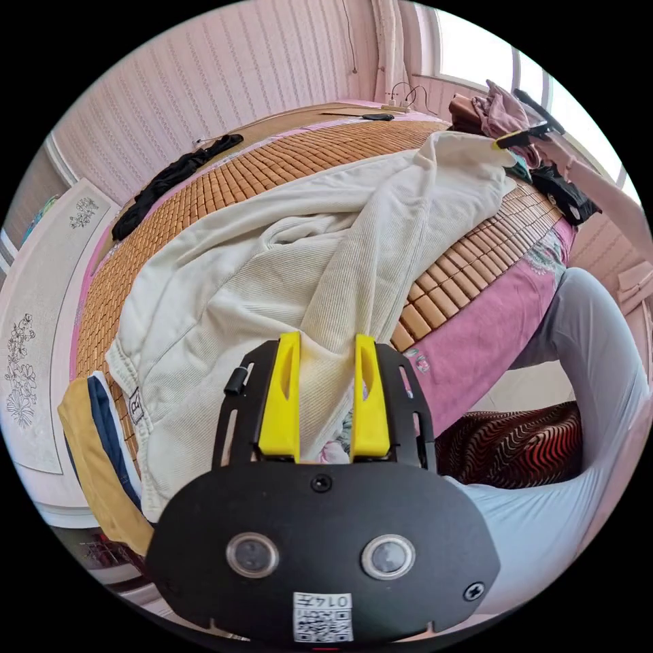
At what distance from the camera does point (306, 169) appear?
Maybe 432 millimetres.
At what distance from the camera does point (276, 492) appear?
Maybe 43 millimetres.
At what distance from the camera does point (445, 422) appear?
Maybe 217 millimetres.
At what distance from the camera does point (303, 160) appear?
Maybe 459 millimetres.
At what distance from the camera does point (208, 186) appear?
Maybe 495 millimetres.
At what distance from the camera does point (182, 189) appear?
Maybe 563 millimetres.
